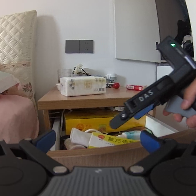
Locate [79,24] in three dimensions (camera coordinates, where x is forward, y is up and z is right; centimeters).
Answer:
(70.2, 45.1, -11.3)

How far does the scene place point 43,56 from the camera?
692mm

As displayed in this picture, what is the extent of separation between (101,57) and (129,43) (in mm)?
205

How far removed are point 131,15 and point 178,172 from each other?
3.023ft

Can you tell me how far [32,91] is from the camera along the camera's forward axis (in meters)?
0.622

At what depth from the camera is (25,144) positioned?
81 mm

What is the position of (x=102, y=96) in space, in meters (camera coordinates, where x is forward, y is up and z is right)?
(0.385, 0.005, 0.012)

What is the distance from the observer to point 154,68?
0.857 metres

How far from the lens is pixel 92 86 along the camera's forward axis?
40.0 centimetres

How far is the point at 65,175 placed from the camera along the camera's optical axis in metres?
0.055

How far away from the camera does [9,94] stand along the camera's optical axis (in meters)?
0.536

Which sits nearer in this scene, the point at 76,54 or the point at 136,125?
the point at 136,125

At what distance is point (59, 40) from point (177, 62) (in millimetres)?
700

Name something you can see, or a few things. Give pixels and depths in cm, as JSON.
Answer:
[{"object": "medicine box", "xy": [110, 140], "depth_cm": 27.6}]

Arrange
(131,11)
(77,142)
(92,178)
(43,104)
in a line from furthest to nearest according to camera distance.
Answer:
1. (131,11)
2. (43,104)
3. (77,142)
4. (92,178)

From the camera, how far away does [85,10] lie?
68.9cm

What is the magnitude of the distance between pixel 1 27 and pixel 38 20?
0.780 ft

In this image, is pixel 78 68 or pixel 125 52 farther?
pixel 125 52
